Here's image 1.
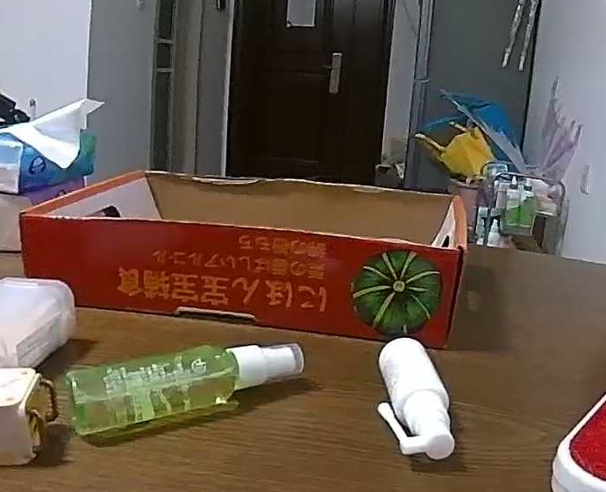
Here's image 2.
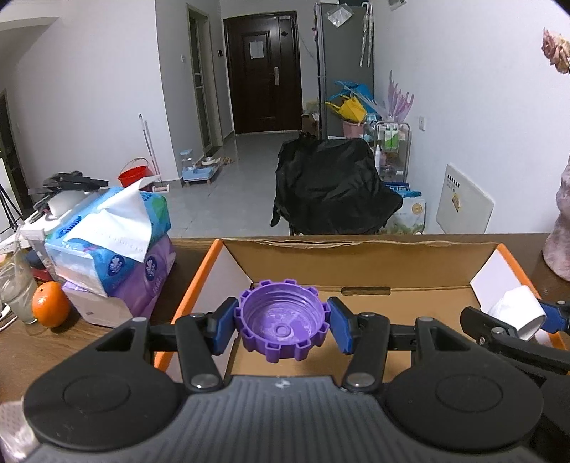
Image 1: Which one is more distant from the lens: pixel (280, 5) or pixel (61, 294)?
Pixel (280, 5).
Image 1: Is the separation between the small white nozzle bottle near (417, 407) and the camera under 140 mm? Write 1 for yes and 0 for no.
0
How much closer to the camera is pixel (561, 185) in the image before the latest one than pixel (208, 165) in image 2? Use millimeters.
712 mm.
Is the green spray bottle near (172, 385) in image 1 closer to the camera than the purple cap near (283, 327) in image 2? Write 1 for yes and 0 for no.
0
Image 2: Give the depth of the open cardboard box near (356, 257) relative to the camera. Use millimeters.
270 mm.
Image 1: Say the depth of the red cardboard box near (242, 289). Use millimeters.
443 mm.
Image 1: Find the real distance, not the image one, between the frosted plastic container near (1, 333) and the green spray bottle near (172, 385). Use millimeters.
112 mm.
